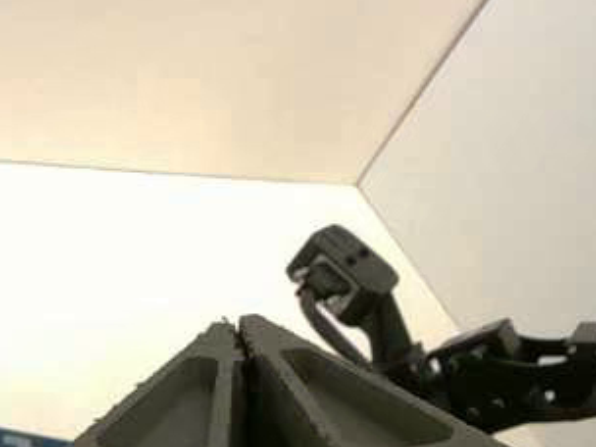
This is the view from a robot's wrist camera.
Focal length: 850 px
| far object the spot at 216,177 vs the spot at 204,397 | spot at 216,177 |
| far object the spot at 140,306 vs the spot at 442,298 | spot at 442,298 |
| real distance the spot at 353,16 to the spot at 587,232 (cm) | 28 |
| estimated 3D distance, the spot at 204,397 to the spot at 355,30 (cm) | 73 |
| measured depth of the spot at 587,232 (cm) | 78 |
